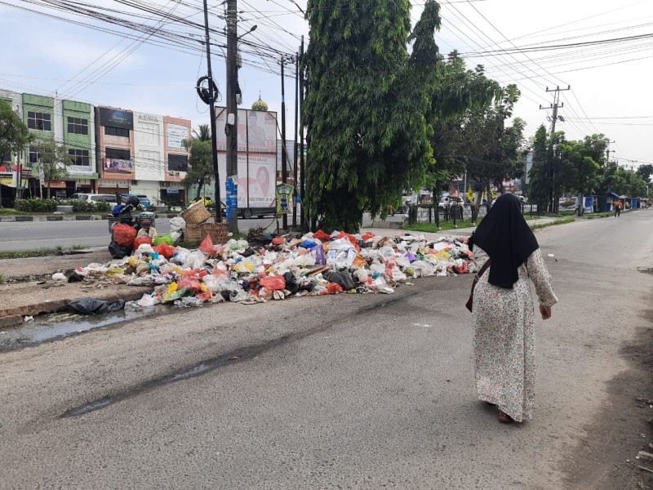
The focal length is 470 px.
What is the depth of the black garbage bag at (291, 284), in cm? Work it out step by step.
Endpoints: (289, 271), (293, 294)
Physical size ≈ 39.9 cm
Size in pixels = sqrt((293 - 289)^2 + (294 - 271)^2) = 23 px
Depth = focal length * physical size / size in pixels = 470 * 39.9 / 23 = 815.3 cm
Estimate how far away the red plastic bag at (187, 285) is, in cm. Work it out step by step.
Endpoints: (177, 282), (201, 285)
Physical size ≈ 38.4 cm
Size in pixels = sqrt((201 - 177)^2 + (285 - 282)^2) = 24 px
Depth = focal length * physical size / size in pixels = 470 * 38.4 / 24 = 752.0 cm
